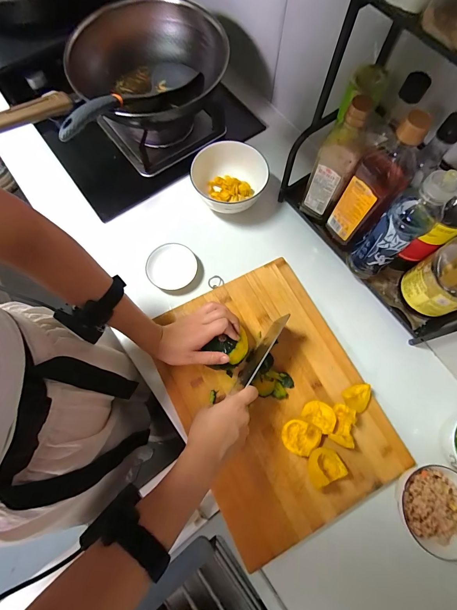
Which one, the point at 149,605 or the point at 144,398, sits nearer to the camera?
the point at 149,605

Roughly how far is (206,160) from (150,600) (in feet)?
2.457

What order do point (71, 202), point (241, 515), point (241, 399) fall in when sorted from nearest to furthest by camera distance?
point (241, 399) < point (241, 515) < point (71, 202)

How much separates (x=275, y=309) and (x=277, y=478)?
279 millimetres

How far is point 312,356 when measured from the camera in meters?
0.525

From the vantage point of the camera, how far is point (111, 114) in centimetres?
52.8

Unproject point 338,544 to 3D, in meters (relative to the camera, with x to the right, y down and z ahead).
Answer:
(0.186, 0.407, 0.500)

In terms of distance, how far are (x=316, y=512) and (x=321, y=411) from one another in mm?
146

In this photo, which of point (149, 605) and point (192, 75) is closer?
point (149, 605)

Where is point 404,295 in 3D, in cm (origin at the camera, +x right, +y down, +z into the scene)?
(31.9, -1.8, 53.5)

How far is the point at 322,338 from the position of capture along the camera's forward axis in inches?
21.16

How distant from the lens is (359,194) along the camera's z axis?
0.470 meters

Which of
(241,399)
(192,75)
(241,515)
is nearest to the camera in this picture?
(241,399)

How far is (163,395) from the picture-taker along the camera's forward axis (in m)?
0.509

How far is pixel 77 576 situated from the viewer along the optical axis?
0.827 ft

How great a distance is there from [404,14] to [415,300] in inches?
15.20

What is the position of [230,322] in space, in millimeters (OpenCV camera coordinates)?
(3, 27, 460)

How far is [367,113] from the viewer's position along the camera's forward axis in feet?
1.261

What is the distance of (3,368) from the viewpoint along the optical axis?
0.952 ft

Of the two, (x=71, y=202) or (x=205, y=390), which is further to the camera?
(x=71, y=202)

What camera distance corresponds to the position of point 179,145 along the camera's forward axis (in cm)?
68.3

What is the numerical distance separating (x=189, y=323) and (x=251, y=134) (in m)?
0.518

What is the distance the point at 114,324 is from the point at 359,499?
453 millimetres
